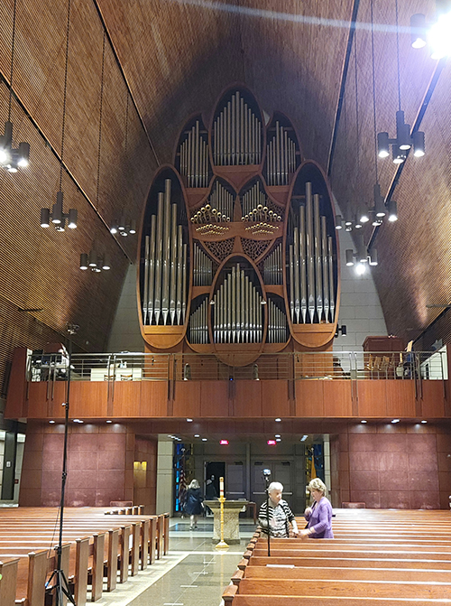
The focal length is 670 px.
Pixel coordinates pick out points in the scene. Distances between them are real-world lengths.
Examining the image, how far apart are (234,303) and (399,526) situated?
7215 mm

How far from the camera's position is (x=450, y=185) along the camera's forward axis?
35.5ft

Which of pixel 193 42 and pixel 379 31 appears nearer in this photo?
pixel 379 31

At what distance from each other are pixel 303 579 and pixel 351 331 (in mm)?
15262

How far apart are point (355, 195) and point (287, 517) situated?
1178 centimetres

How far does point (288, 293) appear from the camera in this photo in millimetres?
14844

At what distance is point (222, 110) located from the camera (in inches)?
659

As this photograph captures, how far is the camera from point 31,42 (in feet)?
33.8

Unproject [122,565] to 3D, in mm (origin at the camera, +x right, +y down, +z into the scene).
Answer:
(-1218, 3096, 7852)

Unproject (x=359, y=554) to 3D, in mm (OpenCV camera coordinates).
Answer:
(1022, 1920, 5078)

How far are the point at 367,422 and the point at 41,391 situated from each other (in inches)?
267

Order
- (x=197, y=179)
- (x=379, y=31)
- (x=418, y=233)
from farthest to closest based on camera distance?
(x=197, y=179) > (x=418, y=233) > (x=379, y=31)

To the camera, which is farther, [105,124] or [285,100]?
[285,100]

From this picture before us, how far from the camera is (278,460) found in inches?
773

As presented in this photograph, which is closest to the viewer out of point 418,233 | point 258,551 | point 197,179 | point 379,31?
point 258,551

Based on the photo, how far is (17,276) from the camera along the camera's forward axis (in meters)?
13.2

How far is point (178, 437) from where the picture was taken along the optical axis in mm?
16594

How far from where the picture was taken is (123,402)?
1354 cm

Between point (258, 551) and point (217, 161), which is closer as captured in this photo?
point (258, 551)

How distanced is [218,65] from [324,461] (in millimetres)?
10740

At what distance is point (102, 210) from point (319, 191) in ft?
17.2

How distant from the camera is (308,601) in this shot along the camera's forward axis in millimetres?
3418

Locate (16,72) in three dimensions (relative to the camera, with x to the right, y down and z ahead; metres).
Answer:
(-3.23, -3.56, 10.30)
